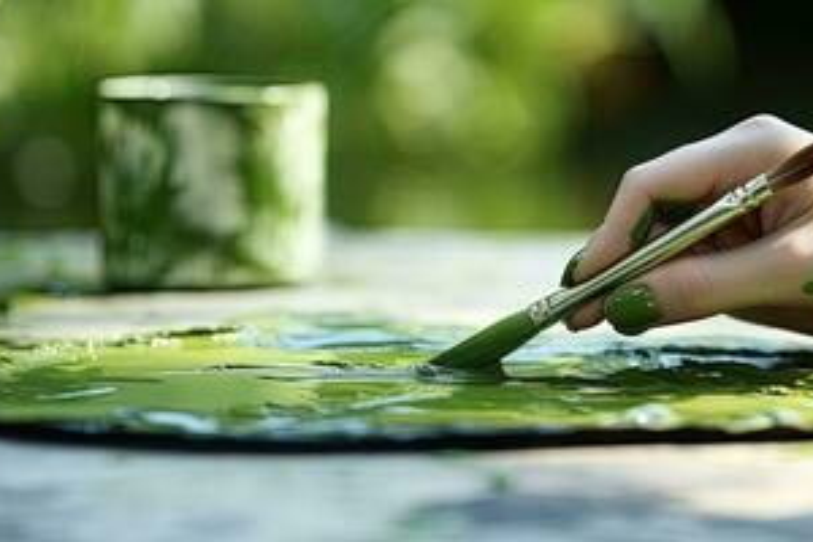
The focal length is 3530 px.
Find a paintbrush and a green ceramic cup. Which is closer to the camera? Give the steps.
Paintbrush: pixel (646, 258), depth ≈ 106.4 cm
Green ceramic cup: pixel (210, 180), depth ≈ 140.9 cm
Depths: 106.4 < 140.9
Answer: paintbrush
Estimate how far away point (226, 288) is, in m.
1.410
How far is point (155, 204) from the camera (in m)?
1.404
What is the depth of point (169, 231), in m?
1.406
